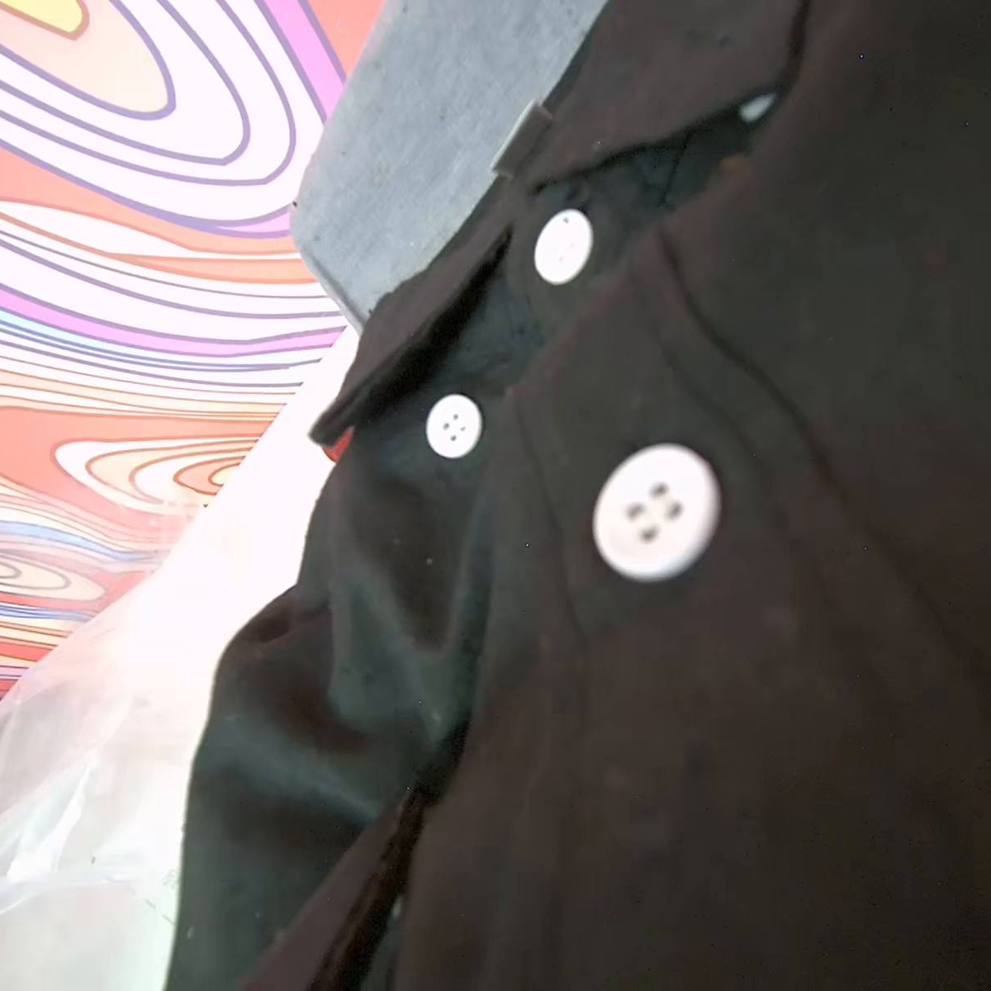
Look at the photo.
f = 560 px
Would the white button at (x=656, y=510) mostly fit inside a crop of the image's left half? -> no
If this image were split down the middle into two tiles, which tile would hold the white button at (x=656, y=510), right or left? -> right
